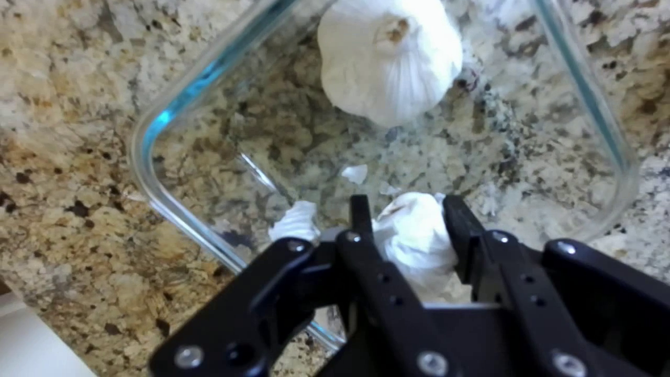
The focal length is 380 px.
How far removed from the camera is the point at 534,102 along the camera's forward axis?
20.8 centimetres

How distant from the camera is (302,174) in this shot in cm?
22.0

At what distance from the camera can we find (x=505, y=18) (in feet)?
0.619

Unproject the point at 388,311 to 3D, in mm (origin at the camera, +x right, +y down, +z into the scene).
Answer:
(11, 27, 85)

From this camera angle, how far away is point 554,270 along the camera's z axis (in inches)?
4.63

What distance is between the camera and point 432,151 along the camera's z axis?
0.713 feet

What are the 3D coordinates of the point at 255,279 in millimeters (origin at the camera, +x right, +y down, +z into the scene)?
(-22, 24, 103)

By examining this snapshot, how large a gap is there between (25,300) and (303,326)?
24.2 centimetres

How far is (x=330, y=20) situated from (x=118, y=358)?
28.1 cm

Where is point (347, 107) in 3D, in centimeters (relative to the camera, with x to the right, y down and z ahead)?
(0.5, -3.7, 17.1)

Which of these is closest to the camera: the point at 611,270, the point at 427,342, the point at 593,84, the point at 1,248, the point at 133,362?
the point at 427,342

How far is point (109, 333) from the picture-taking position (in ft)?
0.896

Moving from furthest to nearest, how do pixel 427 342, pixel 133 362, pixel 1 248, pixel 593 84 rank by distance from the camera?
pixel 133 362, pixel 1 248, pixel 593 84, pixel 427 342

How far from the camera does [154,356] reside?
7.9 cm

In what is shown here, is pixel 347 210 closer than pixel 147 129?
No

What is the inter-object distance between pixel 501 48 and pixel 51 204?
0.871 ft

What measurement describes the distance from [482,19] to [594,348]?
16.0cm

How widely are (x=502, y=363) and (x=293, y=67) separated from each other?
16.1cm

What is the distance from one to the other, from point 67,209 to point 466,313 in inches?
9.18

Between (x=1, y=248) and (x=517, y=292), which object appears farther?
(x=1, y=248)

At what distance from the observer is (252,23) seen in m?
0.185

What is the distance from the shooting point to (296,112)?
0.670 ft

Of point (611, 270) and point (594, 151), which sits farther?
point (594, 151)
